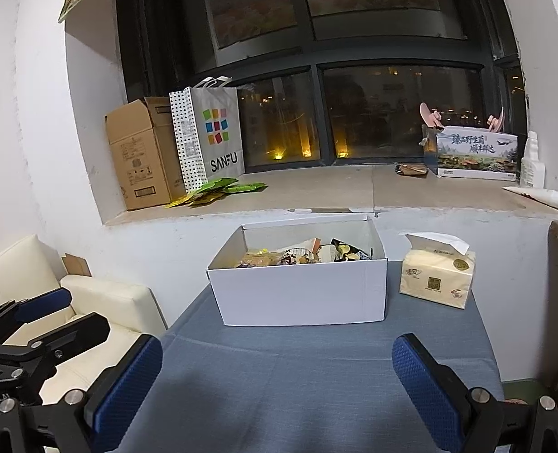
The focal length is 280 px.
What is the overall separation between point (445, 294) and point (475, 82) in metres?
0.941

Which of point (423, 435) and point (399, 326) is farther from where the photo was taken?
point (399, 326)

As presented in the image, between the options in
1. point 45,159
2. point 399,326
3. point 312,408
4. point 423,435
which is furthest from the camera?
point 45,159

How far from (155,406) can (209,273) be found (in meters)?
0.233

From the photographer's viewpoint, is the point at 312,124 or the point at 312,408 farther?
the point at 312,124

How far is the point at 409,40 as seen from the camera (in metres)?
0.800

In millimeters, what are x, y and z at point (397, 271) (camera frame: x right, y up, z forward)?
(255, -93, 555)

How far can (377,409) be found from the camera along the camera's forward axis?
0.276 meters

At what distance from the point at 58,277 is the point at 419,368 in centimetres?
159.8

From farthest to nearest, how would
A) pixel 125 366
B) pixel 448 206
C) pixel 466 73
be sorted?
pixel 466 73
pixel 448 206
pixel 125 366

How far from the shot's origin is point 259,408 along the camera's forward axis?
308 millimetres

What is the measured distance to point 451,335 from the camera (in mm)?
359

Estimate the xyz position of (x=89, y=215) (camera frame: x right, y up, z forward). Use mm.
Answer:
(-730, 63, 898)

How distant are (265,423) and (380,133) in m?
1.050

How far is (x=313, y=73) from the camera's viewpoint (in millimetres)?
981

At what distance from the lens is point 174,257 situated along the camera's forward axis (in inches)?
32.32

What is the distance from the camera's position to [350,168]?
1004 mm

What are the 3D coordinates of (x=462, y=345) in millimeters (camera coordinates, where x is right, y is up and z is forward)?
(287, -175, 333)

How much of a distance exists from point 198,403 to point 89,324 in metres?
0.273

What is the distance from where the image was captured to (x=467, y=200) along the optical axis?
21.75 inches

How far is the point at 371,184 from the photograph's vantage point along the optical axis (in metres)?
0.770

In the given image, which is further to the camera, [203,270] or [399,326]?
[203,270]

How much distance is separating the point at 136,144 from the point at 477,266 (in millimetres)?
1095
